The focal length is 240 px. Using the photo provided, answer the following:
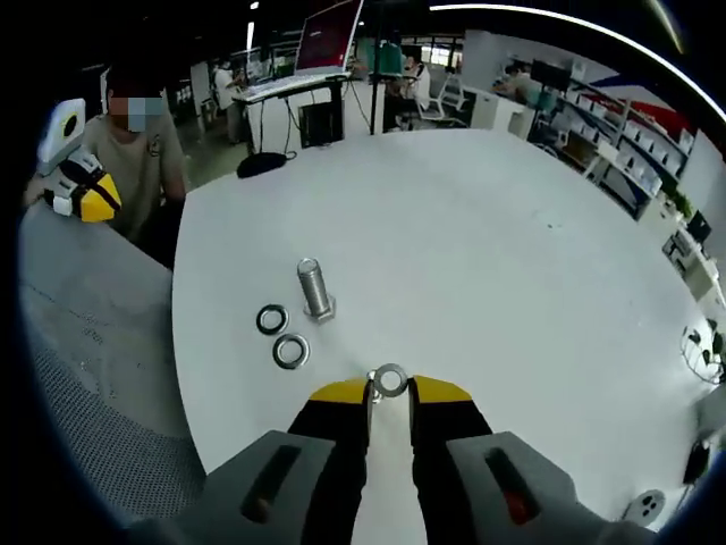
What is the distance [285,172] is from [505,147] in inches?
26.87

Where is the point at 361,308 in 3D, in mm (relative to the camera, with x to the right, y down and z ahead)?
(-21, 36, 237)

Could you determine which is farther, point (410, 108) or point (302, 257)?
point (410, 108)

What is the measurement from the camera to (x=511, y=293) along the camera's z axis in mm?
256

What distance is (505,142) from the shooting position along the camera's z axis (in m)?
0.691

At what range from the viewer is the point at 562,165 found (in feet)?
2.152

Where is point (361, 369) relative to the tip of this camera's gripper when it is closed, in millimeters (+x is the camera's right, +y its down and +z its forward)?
(-30, 29, 68)

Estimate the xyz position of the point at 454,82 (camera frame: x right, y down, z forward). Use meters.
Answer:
(1.097, -2.895, 2.692)

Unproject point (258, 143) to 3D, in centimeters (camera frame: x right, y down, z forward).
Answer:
(-110.3, -113.7, 169.6)

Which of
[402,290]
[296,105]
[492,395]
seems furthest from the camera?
[296,105]

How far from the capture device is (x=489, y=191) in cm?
41.3

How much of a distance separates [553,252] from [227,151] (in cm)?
377.3

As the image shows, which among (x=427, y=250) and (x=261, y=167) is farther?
(x=261, y=167)

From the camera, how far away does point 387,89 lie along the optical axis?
75.32 inches

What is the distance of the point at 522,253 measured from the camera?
304 mm

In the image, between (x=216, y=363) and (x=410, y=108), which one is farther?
(x=410, y=108)

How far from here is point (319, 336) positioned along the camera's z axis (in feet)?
0.700

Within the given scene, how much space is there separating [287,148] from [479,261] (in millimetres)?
2107

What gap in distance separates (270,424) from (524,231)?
42.3 centimetres

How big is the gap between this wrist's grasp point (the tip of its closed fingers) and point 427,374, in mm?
80

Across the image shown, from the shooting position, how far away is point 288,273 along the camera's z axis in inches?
10.24

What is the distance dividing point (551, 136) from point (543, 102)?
3.083 feet

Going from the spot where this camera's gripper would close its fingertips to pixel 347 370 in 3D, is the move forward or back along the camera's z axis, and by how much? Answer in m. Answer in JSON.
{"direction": "forward", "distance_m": 0.066}

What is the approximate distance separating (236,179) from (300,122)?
1778 mm

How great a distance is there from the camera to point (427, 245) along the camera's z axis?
29.9 cm

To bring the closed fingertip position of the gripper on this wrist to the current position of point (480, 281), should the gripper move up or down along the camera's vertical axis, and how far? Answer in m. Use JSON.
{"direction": "up", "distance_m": 0.045}

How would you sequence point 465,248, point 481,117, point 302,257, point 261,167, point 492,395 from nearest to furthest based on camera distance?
point 492,395
point 302,257
point 465,248
point 261,167
point 481,117
